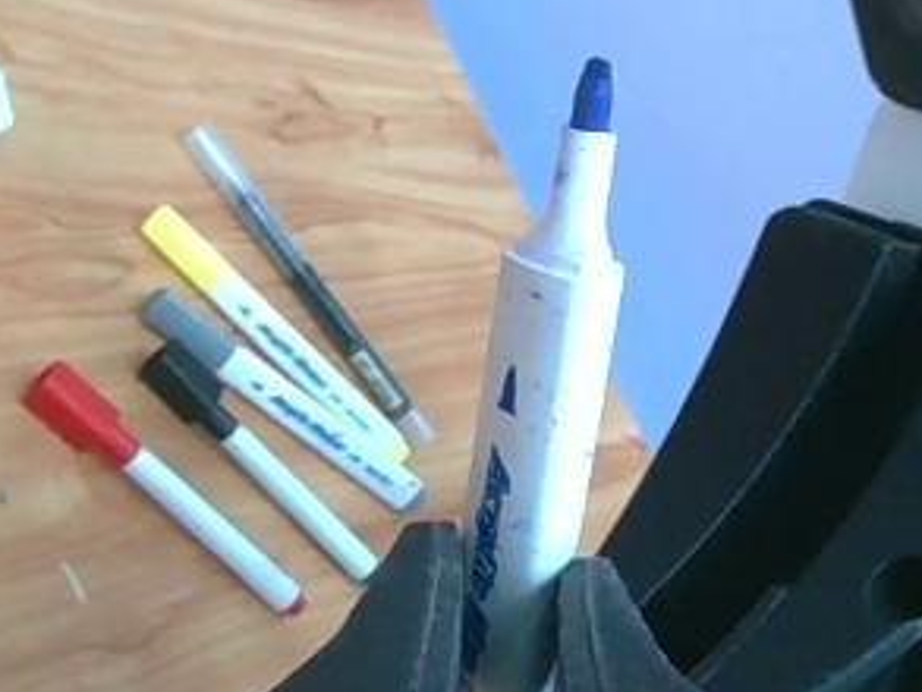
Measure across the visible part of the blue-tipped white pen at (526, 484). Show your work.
True size ≈ 1.2 cm
Endpoints: (469, 476), (588, 494)
Apparent size = √((588 − 469)² + (494 − 476)²) = 120 px
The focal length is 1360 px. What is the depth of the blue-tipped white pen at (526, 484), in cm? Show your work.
Depth = focal length × true size / apparent size = 1360 × 1.2 / 120 = 13.6 cm
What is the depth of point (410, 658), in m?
0.11
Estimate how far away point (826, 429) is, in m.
0.19
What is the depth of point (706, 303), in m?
0.72
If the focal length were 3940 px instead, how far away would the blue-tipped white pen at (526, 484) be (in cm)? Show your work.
Depth = focal length × true size / apparent size = 3940 × 1.2 / 120 = 39.4 cm
